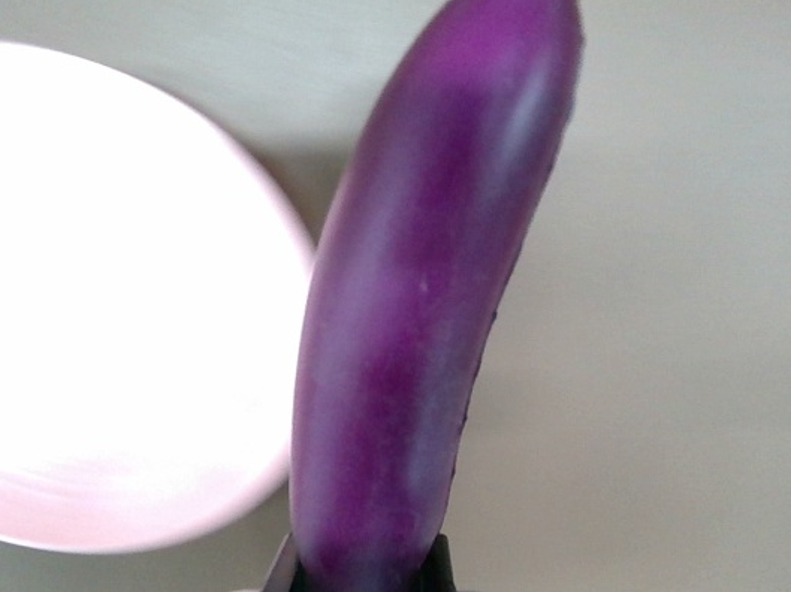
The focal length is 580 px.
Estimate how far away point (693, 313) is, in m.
0.264
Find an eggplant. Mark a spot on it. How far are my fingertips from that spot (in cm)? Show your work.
Where the fingertips would meet: at (364, 567), depth ≈ 16.4 cm
Eggplant: at (453, 156), depth ≈ 9.7 cm
Forward = object depth - fingertip depth = 9.7 - 16.4 = -6.7 cm
Right of the fingertips ≈ 1.9 cm
Down from the fingertips ≈ -9.4 cm
Distance = √(forward² + right² + down²) = √((-6.7)² + 1.9² + (-9.4)²) = 11.7 cm
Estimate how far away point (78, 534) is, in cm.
25.0
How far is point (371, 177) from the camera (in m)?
0.104
